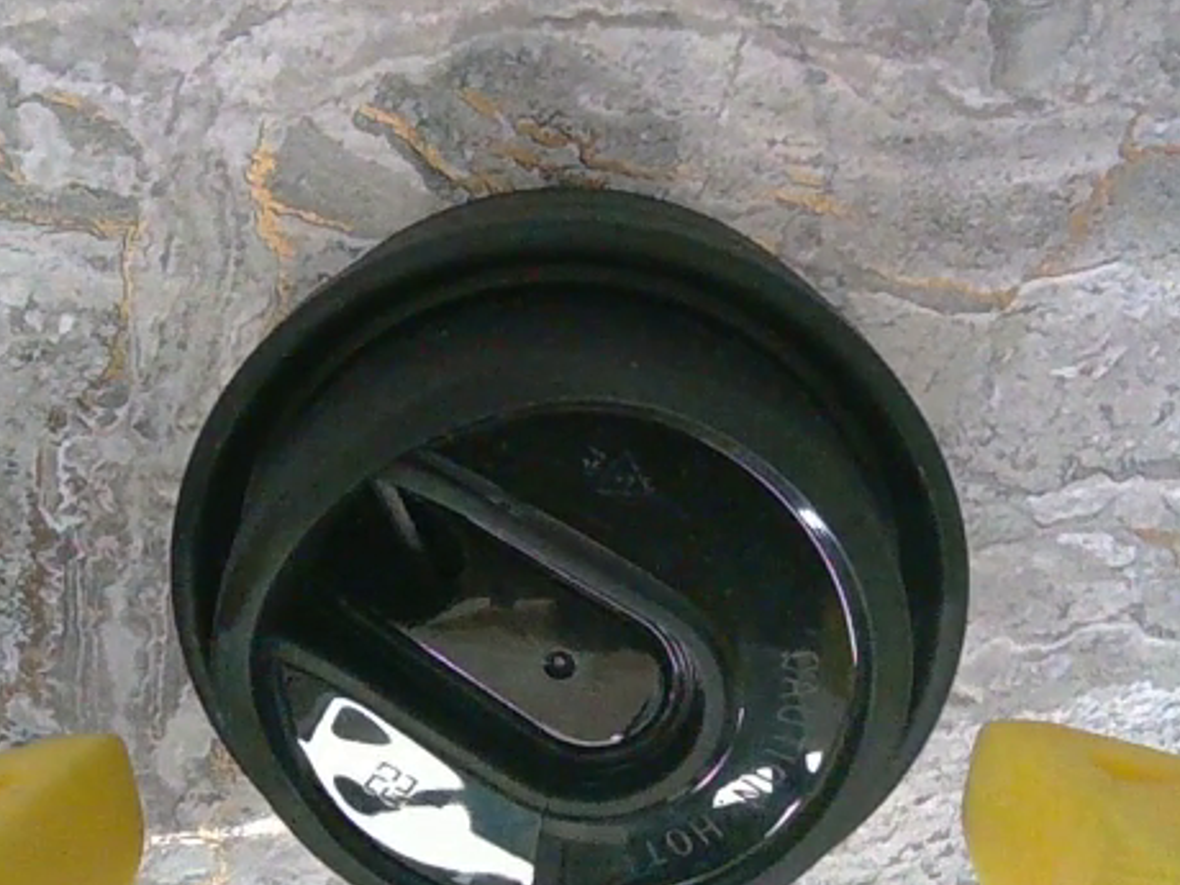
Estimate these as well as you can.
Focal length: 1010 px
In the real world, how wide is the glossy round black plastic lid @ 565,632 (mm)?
About 81 mm.
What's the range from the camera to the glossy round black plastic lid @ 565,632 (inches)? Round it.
About 4 in.
